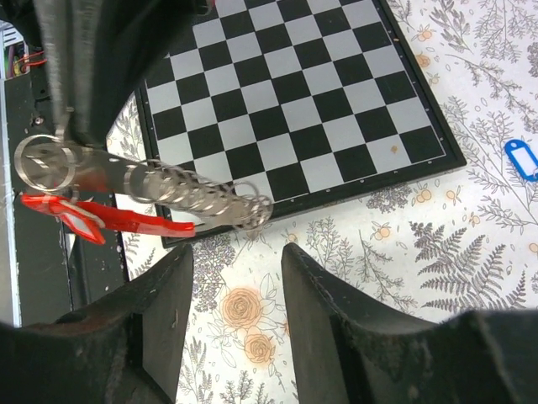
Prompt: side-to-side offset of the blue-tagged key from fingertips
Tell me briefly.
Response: Relative to the jaws, the side-to-side position of the blue-tagged key is 297 millimeters right.

